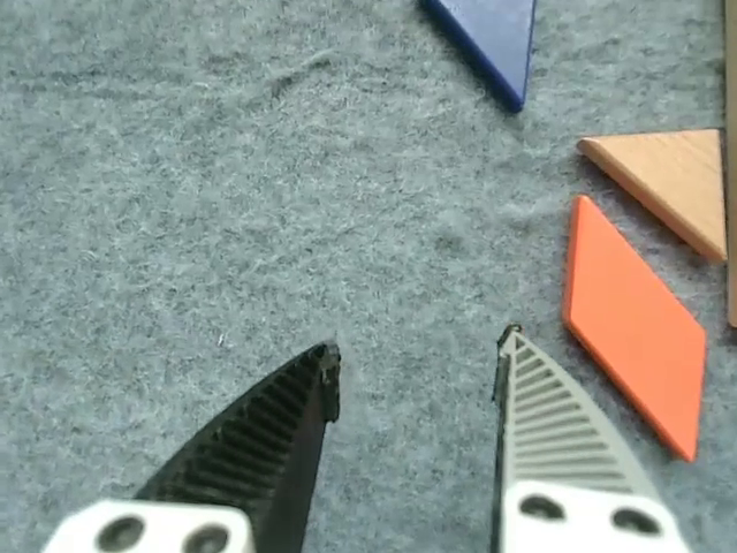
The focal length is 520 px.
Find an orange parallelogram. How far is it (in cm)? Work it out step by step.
Pixel: (632, 317)
Edges: (596, 361), (674, 296)
Apparent size = sqrt((674 - 596)**2 + (361 - 296)**2) = 102 px
Physical size ~ 2.6 cm
Distance from the camera = focal length * physical size / apparent size = 520 * 2.6 / 102 = 13.3 cm
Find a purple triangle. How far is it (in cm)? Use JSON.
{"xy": [489, 33], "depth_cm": 14.2}
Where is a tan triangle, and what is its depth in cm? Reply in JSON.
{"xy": [668, 179], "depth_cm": 13.5}
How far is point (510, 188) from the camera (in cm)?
14.9
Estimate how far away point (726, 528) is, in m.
0.141
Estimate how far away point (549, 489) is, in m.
0.077
